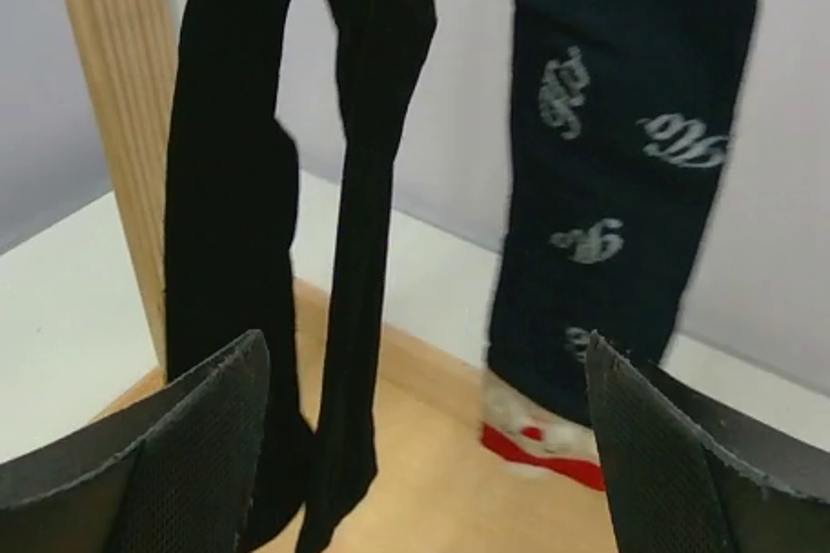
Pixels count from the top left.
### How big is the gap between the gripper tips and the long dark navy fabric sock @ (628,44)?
around 12.8 cm

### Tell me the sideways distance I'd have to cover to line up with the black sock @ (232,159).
5.3 cm left

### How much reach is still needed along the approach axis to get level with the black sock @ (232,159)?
around 6.5 cm

